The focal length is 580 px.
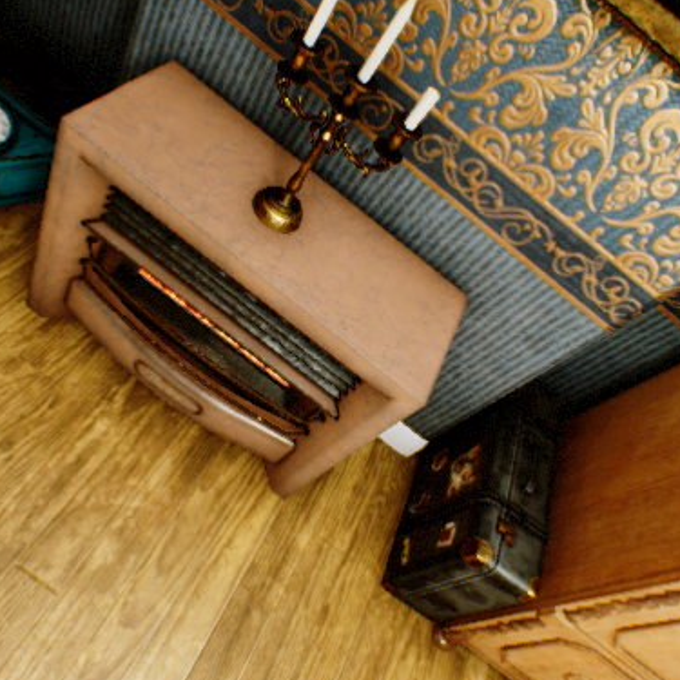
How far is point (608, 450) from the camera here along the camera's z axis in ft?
6.95

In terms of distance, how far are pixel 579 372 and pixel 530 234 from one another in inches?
35.2

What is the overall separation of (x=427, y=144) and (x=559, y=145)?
1.16ft

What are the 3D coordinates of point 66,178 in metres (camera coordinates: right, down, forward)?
(-0.76, -0.45, 1.57)

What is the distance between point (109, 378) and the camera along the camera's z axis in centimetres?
211

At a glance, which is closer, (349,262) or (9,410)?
(349,262)

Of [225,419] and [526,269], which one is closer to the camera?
[526,269]

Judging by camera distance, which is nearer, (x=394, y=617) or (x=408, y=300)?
(x=408, y=300)

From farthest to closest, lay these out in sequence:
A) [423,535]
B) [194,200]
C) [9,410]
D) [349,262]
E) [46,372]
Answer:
[423,535] → [46,372] → [9,410] → [349,262] → [194,200]

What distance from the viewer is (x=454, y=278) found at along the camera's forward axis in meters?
1.94

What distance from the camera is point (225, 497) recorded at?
2.11 m

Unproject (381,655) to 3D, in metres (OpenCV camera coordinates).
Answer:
(0.14, 1.13, 2.12)

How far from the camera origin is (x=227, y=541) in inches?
80.1

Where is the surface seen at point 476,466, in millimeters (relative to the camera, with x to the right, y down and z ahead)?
(491, 461, 2159)

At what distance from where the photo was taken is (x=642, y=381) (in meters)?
2.22

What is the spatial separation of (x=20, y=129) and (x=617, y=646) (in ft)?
8.84

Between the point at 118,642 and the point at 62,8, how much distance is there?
7.64ft

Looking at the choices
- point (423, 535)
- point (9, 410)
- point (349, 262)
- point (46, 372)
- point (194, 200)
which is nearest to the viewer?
point (194, 200)

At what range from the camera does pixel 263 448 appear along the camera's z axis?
2.12 metres

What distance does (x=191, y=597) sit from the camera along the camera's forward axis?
1885 millimetres

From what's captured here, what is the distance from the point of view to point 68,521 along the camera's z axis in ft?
5.93

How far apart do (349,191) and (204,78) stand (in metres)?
0.58

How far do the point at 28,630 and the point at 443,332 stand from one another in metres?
1.47
